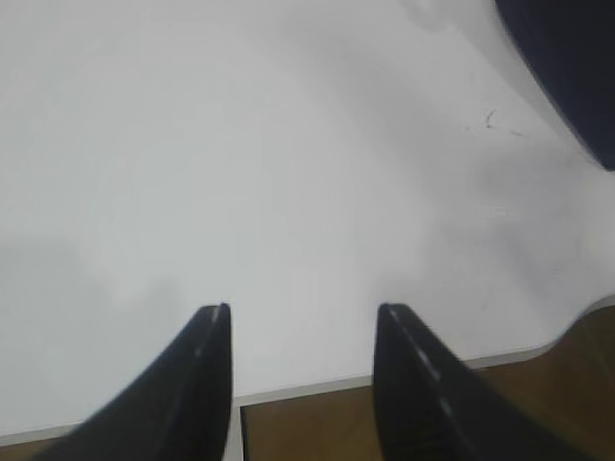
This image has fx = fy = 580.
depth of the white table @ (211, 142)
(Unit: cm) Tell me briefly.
The camera is separated from the white table @ (211, 142) by 44.8 cm.
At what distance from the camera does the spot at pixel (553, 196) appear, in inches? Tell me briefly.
The distance between the lens and the spot at pixel (553, 196) is 15.8 in.
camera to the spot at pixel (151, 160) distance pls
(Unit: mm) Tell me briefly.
The distance between the lens and the spot at pixel (151, 160) is 441 mm.
